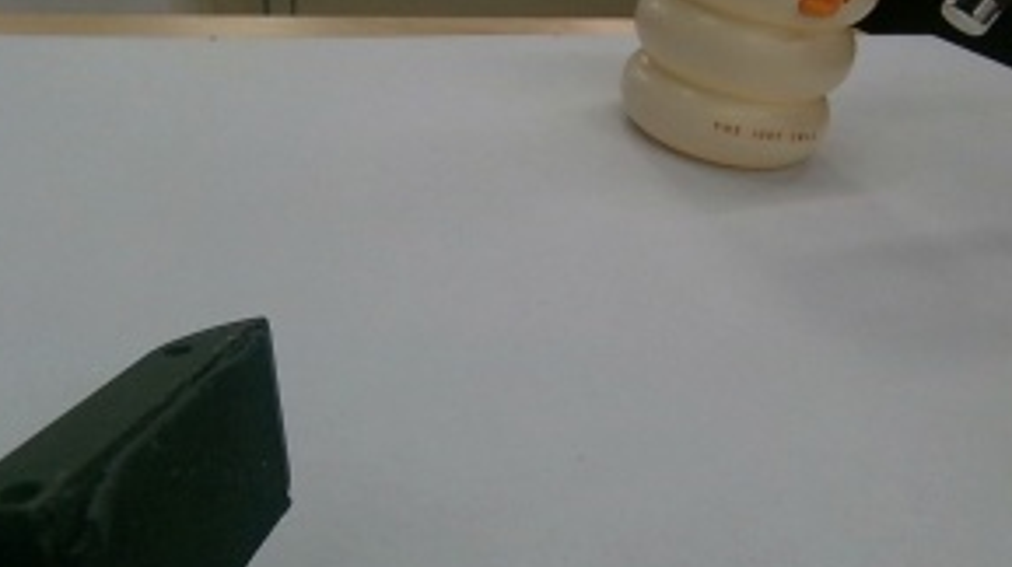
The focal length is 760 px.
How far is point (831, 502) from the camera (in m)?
0.20
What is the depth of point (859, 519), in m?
0.19
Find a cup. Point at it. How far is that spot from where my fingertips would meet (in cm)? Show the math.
Where the fingertips would meet: at (646, 346), depth ~ 11.2 cm
Cup: at (744, 47), depth ~ 31.8 cm
Forward = object depth - fingertip depth = 31.8 - 11.2 = 20.6 cm
Right of the fingertips ~ 6.0 cm
Down from the fingertips ~ -12.2 cm
Straight-line distance = sqrt(forward**2 + right**2 + down**2) = sqrt(20.6**2 + 6.0**2 + (-12.2)**2) = 24.7 cm
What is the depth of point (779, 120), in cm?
33.6
